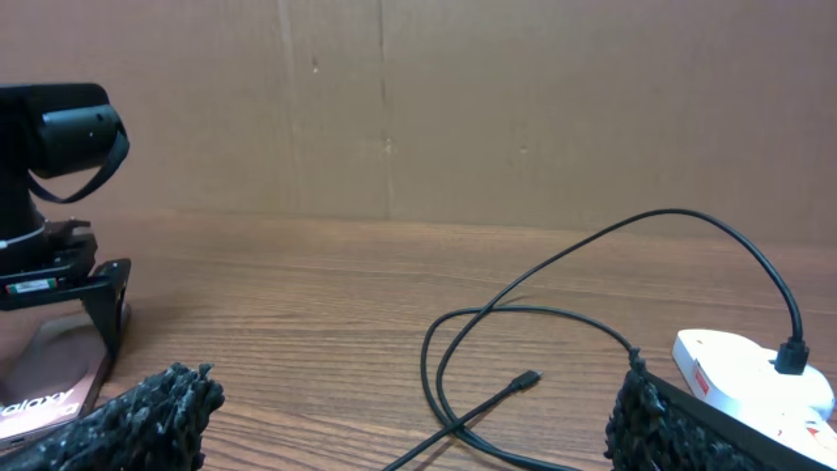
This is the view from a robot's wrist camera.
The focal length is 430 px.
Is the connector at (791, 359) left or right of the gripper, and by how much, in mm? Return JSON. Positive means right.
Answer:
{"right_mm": 235}
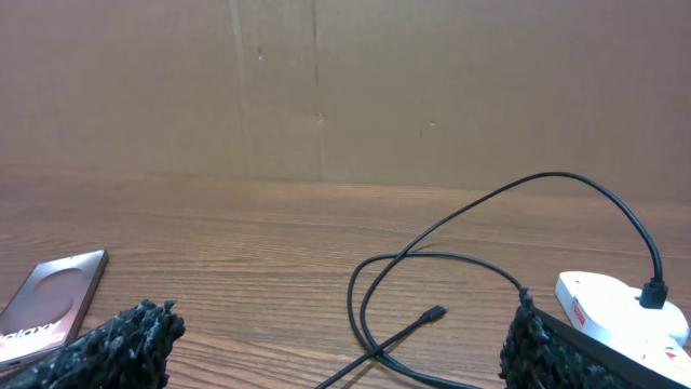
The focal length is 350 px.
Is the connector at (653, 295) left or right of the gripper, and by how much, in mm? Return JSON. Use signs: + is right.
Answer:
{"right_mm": 235}
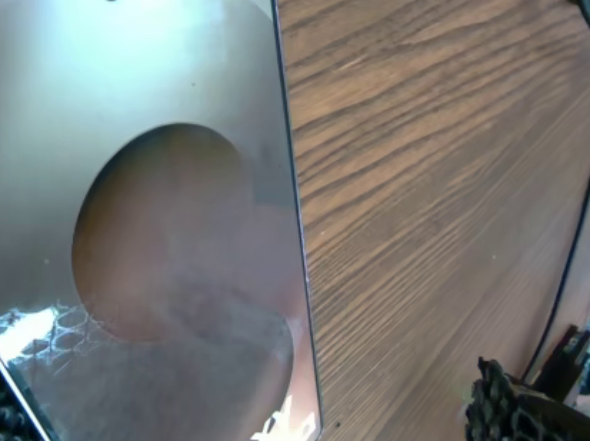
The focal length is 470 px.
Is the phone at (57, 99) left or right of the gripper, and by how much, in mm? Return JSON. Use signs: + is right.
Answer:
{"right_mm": -32}
